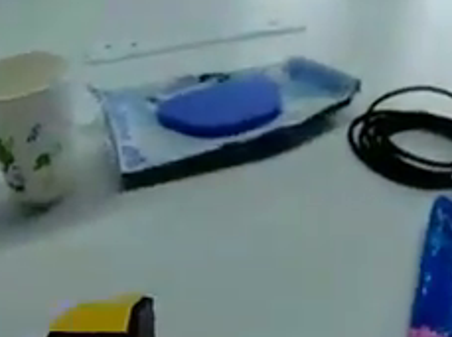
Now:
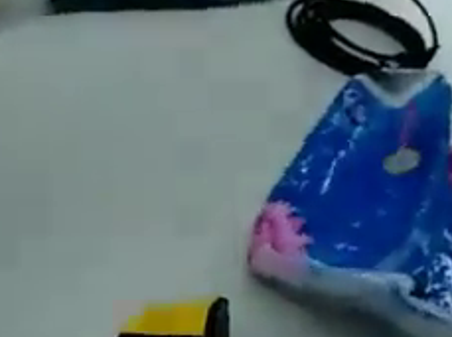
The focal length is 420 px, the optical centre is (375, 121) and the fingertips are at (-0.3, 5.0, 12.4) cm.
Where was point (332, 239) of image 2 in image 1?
out of view
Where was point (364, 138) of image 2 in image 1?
out of view
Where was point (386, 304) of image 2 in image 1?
out of view
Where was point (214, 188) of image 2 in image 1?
[357, 330]
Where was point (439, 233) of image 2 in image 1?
out of view
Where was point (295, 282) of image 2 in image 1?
out of view
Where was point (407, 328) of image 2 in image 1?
out of view
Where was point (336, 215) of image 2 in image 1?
out of view
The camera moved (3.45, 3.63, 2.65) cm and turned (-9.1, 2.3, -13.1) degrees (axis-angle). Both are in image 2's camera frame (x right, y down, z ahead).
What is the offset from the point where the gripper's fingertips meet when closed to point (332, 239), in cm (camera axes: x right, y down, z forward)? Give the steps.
Same point in image 1: out of view, so can't triangulate
Estimated depth ~ 16.1 cm
Right of the camera ~ -1.7 cm
Down from the camera ~ 4.7 cm
Offset = (right, down, depth) - fingertips = (-1.7, 4.7, 16.1) - (-0.3, 5.0, 12.4) = (-1.4, -0.3, 3.7) cm
Between the fingers? no
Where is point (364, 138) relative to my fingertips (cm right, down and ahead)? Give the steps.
Same point in image 1: out of view, so can't triangulate
Estimated depth ~ 21.4 cm
Right of the camera = (x - centre x) * depth / focal length = (364 - 375) * 21.4 / 420 = -0.6 cm
Down from the camera = (y - centre y) * depth / focal length = (138 - 121) * 21.4 / 420 = 0.9 cm
Offset = (right, down, depth) - fingertips = (-0.6, 0.9, 21.4) - (-0.3, 5.0, 12.4) = (-0.3, -4.1, 9.0) cm
Between the fingers? no
